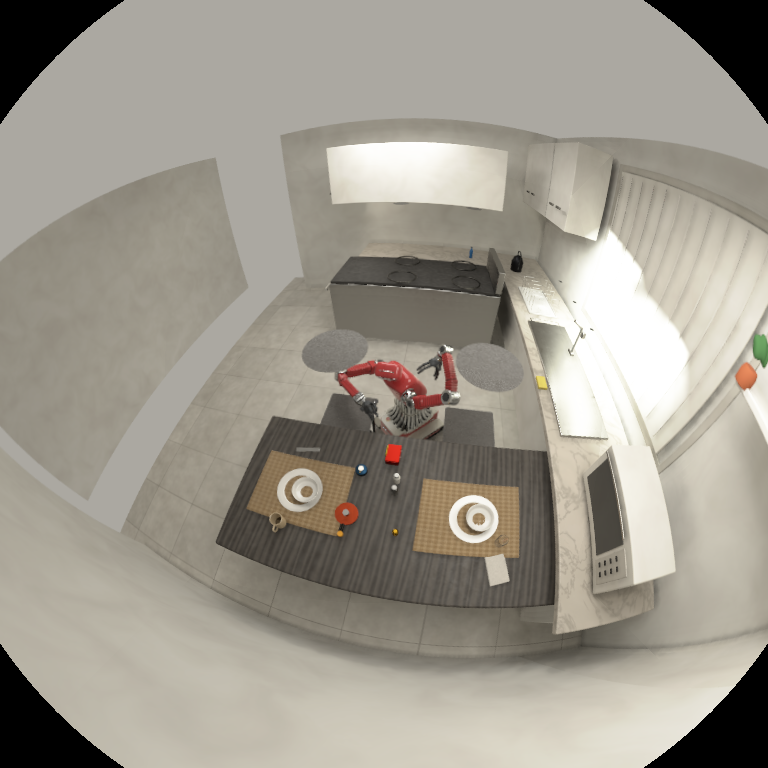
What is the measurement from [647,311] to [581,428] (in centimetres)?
102.5

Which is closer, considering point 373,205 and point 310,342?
point 310,342

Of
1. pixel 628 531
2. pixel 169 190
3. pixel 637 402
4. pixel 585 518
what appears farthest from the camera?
pixel 169 190

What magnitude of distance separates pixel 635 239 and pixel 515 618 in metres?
3.132

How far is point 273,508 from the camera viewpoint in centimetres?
151.4

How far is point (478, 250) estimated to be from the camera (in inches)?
156.19

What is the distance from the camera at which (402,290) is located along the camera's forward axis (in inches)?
125.35

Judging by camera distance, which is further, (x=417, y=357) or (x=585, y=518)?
(x=417, y=357)

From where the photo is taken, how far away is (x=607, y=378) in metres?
1.949

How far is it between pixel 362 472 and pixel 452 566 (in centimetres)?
78.3

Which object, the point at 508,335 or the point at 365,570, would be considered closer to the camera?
the point at 365,570

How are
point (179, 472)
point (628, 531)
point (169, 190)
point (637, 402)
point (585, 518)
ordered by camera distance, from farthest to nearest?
point (169, 190) > point (179, 472) > point (637, 402) > point (585, 518) > point (628, 531)

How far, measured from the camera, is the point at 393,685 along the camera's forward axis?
0.727 m

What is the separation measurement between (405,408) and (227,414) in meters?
2.186

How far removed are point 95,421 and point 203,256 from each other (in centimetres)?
330.2

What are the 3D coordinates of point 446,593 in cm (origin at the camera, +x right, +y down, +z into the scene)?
(32.9, 110.4, 115.8)

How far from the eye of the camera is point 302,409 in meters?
3.046

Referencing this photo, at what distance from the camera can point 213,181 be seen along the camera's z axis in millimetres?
3509

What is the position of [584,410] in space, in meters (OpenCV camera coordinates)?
(1.505, 0.199, 1.717)

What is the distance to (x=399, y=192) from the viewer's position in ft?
8.835

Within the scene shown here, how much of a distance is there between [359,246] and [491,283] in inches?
94.47

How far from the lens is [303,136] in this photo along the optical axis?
9.835 ft

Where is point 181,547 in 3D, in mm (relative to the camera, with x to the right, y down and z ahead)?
(-1962, 1584, 1874)
